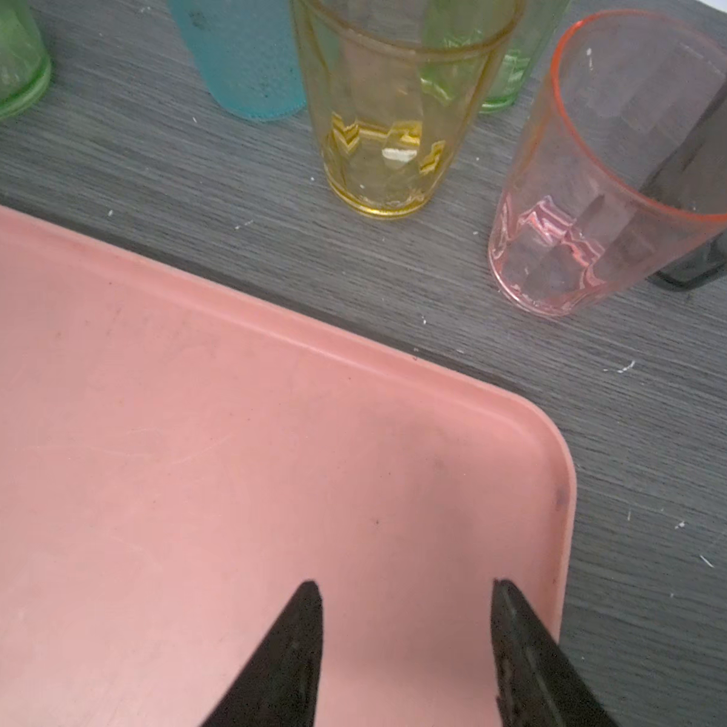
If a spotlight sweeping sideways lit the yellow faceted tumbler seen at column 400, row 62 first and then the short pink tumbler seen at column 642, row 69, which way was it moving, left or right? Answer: Right
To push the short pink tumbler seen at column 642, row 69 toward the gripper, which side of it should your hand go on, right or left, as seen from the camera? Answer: Right
